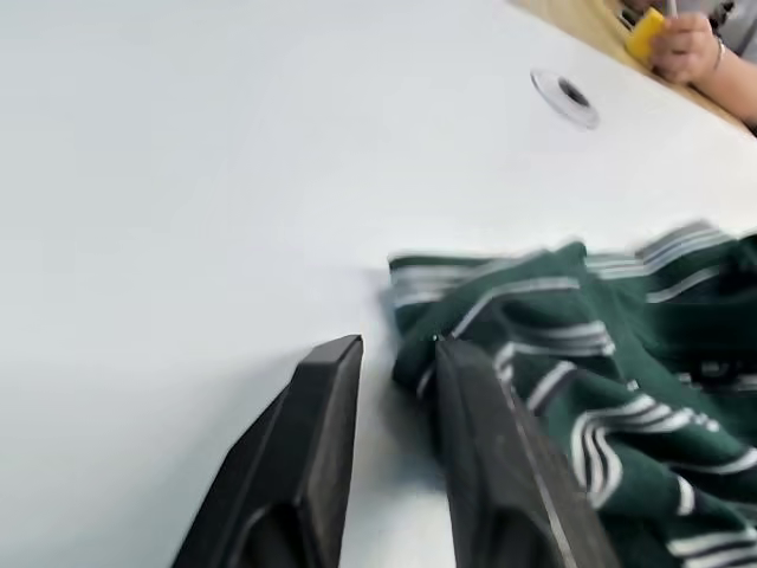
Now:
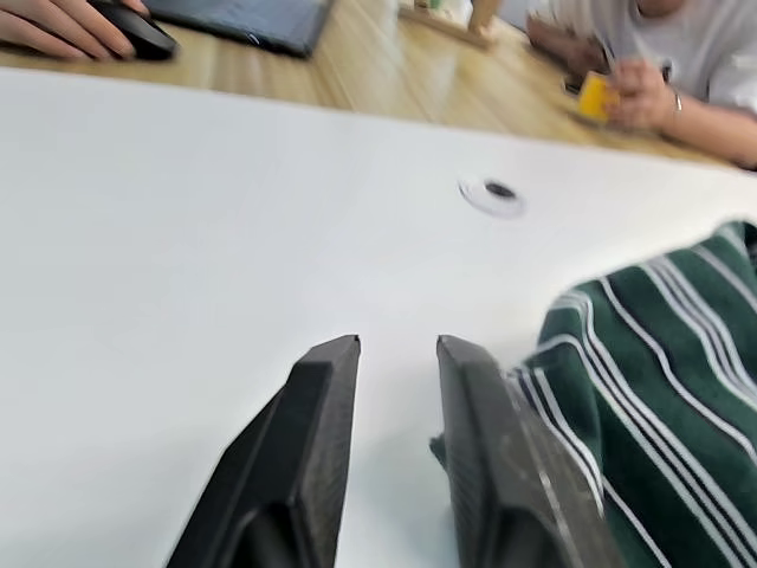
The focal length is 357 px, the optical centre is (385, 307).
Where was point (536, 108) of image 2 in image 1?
[601, 21]
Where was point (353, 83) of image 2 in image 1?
out of view
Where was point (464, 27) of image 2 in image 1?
out of view
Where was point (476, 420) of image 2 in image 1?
on the gripper
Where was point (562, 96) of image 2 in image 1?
[625, 18]
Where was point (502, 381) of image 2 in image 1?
on the gripper
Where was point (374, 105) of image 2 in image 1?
out of view
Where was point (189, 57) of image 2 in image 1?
out of view
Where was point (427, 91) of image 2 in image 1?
out of view
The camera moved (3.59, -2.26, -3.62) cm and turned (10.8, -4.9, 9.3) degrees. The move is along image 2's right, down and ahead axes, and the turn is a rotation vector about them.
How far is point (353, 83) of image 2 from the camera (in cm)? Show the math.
Match in image 1: out of view, so can't triangulate
Depth by eye ≈ 39.5 cm
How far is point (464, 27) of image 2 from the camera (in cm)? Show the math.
Match in image 1: out of view, so can't triangulate
Depth by eye ≈ 67.5 cm
